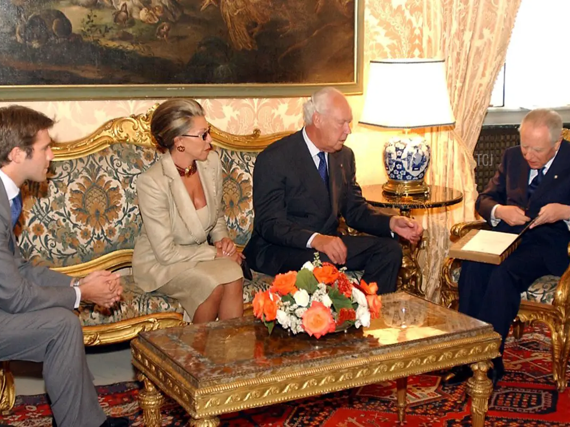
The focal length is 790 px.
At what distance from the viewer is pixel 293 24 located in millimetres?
5082

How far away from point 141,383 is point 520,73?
156 inches

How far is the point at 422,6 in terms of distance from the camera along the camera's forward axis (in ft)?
18.2

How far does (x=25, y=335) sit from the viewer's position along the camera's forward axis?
10.8 ft

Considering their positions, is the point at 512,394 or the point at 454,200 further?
the point at 454,200

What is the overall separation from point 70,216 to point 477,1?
3.21 m

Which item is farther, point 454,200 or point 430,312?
point 454,200

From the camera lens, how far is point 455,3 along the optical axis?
5517 mm

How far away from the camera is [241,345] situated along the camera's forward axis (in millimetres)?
3083

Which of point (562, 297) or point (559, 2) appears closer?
point (562, 297)

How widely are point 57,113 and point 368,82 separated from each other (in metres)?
2.05

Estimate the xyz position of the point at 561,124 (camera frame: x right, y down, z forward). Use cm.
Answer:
(155, -50, 440)

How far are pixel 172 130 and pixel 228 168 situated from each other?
2.27ft

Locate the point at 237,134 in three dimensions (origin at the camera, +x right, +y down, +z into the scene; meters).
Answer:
(-0.30, -0.51, 5.04)

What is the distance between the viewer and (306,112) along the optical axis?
449 cm

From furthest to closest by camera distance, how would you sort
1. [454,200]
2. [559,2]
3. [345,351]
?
[559,2], [454,200], [345,351]

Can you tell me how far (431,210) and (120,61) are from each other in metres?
2.53

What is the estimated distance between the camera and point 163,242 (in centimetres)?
406

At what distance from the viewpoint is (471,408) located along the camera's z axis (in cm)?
344

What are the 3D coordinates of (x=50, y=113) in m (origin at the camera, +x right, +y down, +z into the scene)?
(-1.33, -0.57, 4.48)

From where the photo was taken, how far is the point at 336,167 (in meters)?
4.62

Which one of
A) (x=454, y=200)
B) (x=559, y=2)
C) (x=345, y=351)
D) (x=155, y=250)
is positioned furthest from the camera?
(x=559, y=2)

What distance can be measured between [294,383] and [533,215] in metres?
2.23
